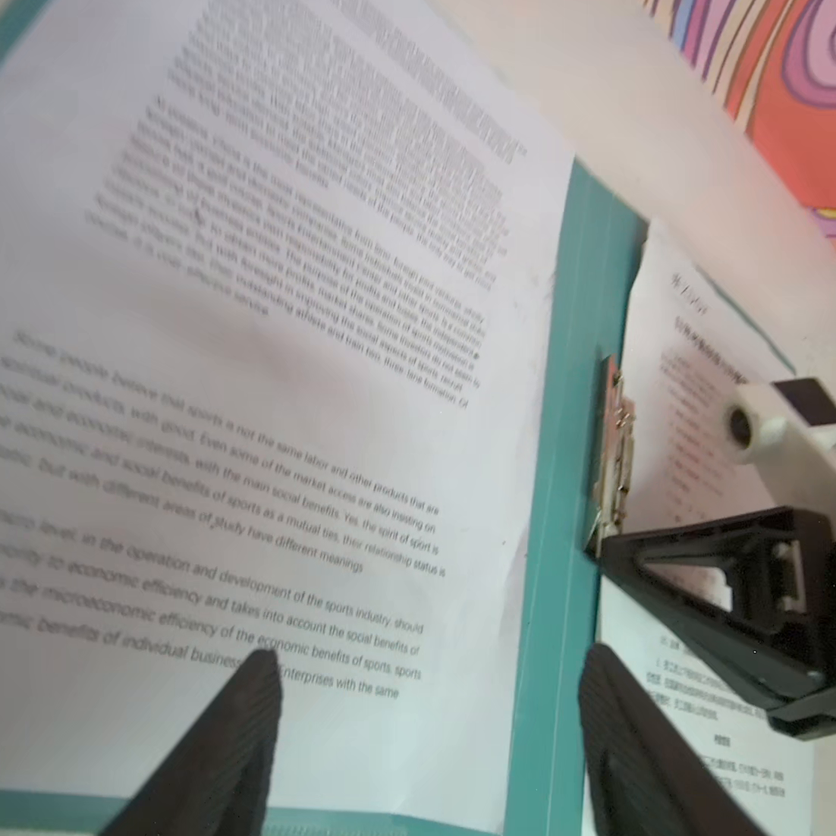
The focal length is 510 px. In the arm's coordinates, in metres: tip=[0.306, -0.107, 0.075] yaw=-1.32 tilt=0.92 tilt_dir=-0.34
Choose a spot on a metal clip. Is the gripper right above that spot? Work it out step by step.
Metal clip: at (620, 457)
Spot straight below the gripper: (272, 630)
Offset right in the image ≈ 0.172 m
Offset up in the image ≈ 0.059 m
Image right, in the arm's axes = (cos(yaw), sin(yaw)) = (cos(-1.32), sin(-1.32)) = (0.248, -0.969)
Image up, in the arm's axes = (-sin(yaw), cos(yaw)) = (0.969, 0.248)
Move = offset right * image right + offset up * image up = 0.172 * (0.248, -0.969) + 0.059 * (0.969, 0.248) = (0.100, -0.152) m
Target = tip + move = (0.306, -0.107) + (0.100, -0.152) = (0.406, -0.259) m
Length of the move = sqrt(0.100^2 + (-0.152)^2) = 0.182 m
Lined up (within 0.02 m)? 0.182 >= 0.02, so no
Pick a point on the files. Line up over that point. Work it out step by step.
Files: at (162, 340)
Spot straight below the gripper: (272, 630)
Offset right in the image ≈ -0.038 m
Offset up in the image ≈ 0.077 m
Image right, in the arm's axes = (cos(yaw), sin(yaw)) = (cos(-1.32), sin(-1.32)) = (0.248, -0.969)
Image up, in the arm's axes = (-sin(yaw), cos(yaw)) = (0.969, 0.248)
Move = offset right * image right + offset up * image up = -0.038 * (0.248, -0.969) + 0.077 * (0.969, 0.248) = (0.065, 0.056) m
Target = tip + move = (0.306, -0.107) + (0.065, 0.056) = (0.371, -0.051) m
Length of the move = sqrt(0.065^2 + 0.056^2) = 0.086 m
Lined up already (within 0.02 m)? 0.086 >= 0.02, so no
